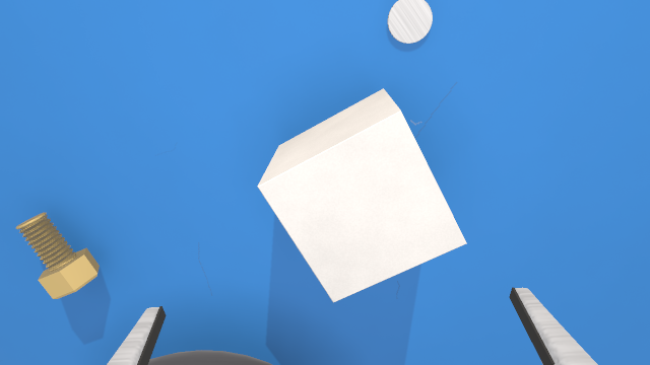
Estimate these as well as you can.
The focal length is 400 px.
The cube @ (360,198) lies at roughly 15.6 cm from the camera.
The z-distance from the camera to the coin @ (409,20) is 18.8 cm.
Looking through the camera, the bolt @ (58,258) is about 22.3 cm away.
A straight line from the coin @ (409,20) to pixel (283,108) would be 7.4 cm long.
Pixel (117,74) lies at roughly 20.3 cm from the camera.
The actual distance between the bolt @ (58,258) and pixel (2,133) is close to 7.3 cm.
In this image, the depth of pixel (241,239) is roughly 23.4 cm.
